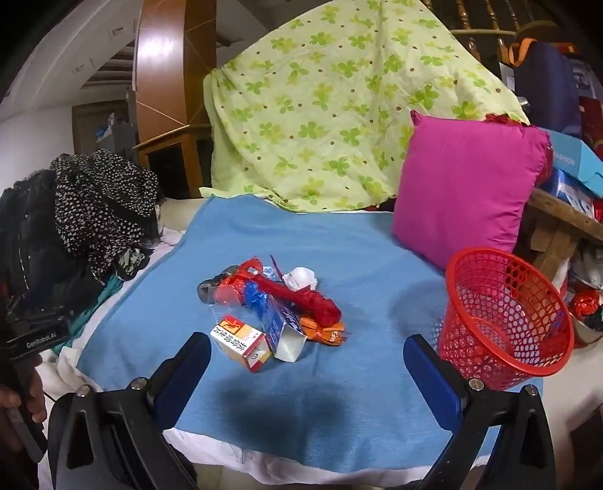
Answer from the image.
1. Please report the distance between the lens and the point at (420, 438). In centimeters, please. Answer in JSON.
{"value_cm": 20.5}
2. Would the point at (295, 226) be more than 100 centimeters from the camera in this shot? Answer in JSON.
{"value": false}
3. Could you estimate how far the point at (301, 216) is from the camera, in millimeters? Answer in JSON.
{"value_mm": 827}
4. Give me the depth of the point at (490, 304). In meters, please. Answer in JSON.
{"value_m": 0.323}
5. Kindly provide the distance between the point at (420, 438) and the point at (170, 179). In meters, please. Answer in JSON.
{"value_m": 1.378}
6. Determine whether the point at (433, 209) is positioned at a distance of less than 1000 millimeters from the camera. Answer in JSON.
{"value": true}
